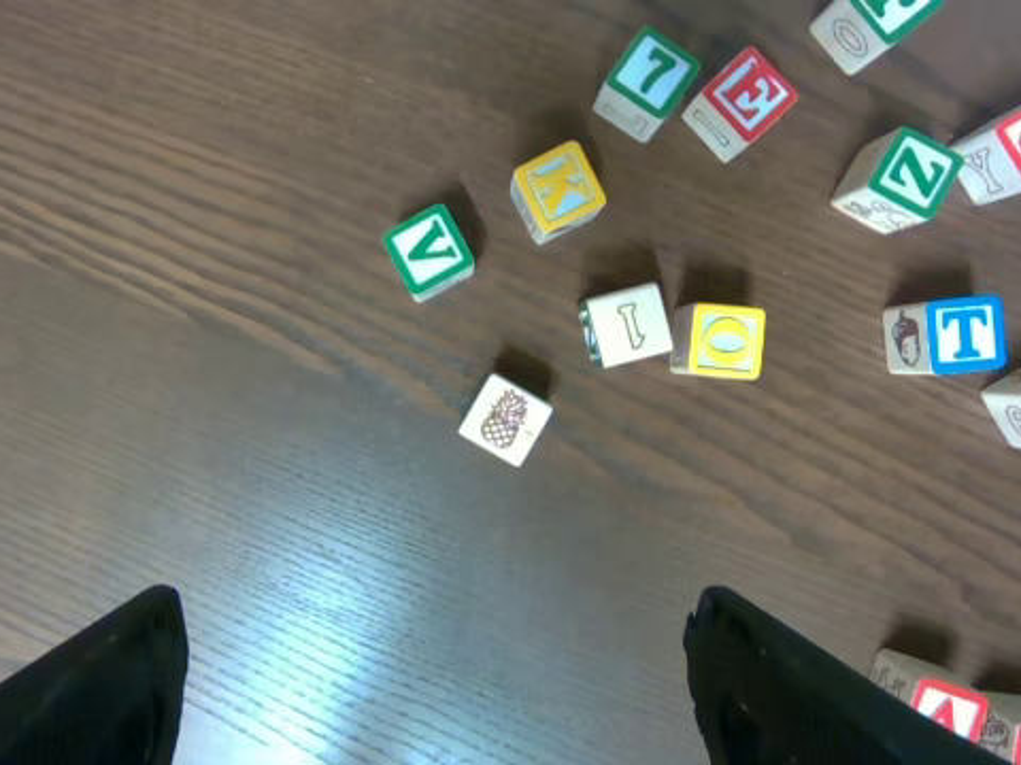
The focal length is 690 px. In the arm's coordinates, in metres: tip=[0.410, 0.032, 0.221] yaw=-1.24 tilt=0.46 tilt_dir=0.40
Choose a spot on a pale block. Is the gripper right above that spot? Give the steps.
Pale block: pixel (507, 415)
Spot straight below the gripper: (443, 457)
Offset right in the picture ≈ 0.026 m
Offset up in the picture ≈ 0.022 m
Picture right, in the arm's axes = (cos(yaw), sin(yaw)) = (cos(-1.24), sin(-1.24)) = (0.325, -0.946)
Picture up, in the arm's axes = (-sin(yaw), cos(yaw)) = (0.946, 0.325)
Move = offset right * picture right + offset up * picture up = 0.026 * (0.325, -0.946) + 0.022 * (0.946, 0.325) = (0.029, -0.017) m
Target = tip + move = (0.410, 0.032) + (0.029, -0.017) = (0.439, 0.015) m
Distance to move = sqrt(0.029^2 + (-0.017)^2) = 0.034 m
Lined up (within 0.02 m)? 0.034 >= 0.02, so no
